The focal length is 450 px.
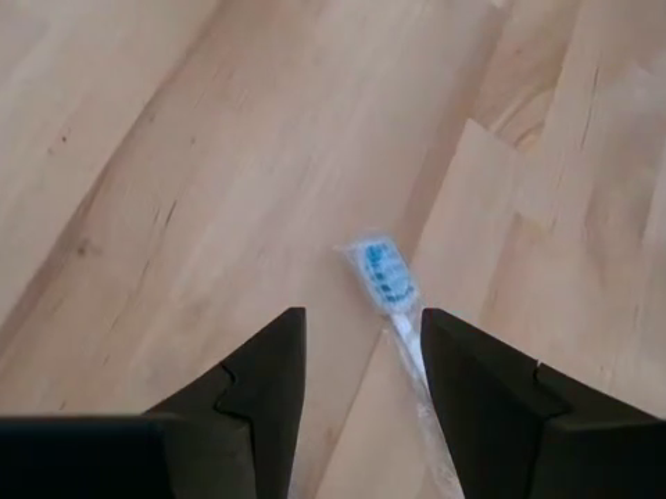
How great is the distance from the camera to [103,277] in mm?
173

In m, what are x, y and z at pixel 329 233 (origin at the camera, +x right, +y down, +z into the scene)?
(-0.002, -0.007, 0.208)

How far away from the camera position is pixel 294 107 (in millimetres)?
212

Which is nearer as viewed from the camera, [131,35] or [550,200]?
[131,35]

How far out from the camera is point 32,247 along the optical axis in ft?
0.545

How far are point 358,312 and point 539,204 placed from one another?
0.413 ft

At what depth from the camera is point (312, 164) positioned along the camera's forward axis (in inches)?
8.30

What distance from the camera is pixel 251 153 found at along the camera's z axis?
202 millimetres

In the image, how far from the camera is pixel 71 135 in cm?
17.7

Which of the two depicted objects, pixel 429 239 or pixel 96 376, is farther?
pixel 429 239

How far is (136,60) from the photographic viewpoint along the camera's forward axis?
0.625 ft

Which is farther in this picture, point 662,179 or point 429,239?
point 662,179

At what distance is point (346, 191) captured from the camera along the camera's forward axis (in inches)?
8.43

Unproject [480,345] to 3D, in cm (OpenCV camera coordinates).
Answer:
(2.7, 1.8, 8.2)

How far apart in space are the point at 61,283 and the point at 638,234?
310mm

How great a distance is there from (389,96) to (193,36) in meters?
0.098

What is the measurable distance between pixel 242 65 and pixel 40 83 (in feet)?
0.271

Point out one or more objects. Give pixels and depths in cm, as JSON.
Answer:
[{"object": "wrapped white-and-blue toothbrush", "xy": [385, 283], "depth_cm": 19.6}]
